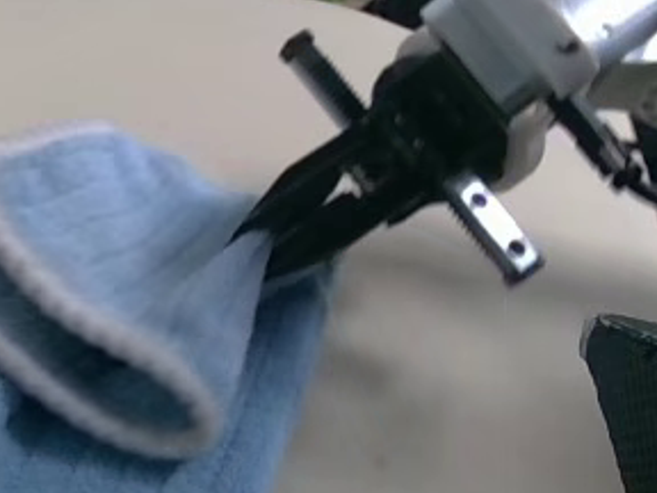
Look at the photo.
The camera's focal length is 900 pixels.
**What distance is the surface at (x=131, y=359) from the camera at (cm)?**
23.0 cm

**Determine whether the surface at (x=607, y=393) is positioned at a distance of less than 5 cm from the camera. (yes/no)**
no

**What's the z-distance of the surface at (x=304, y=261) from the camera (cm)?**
30.1 cm

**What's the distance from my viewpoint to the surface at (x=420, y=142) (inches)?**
11.6 in

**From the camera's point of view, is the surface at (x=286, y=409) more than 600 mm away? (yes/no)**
no

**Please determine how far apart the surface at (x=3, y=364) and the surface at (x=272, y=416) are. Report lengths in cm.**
8.0 cm

